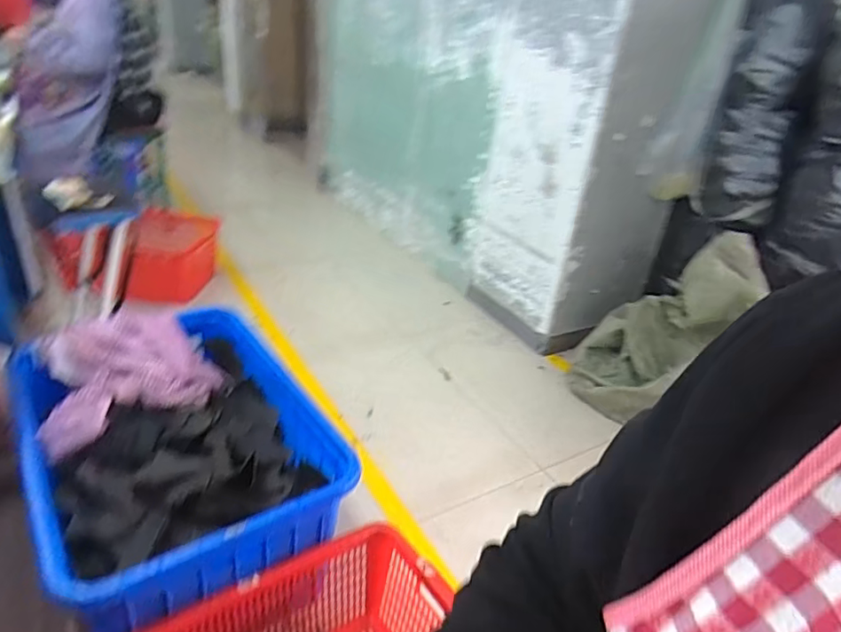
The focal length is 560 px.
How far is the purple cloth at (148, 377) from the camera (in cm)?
127.9
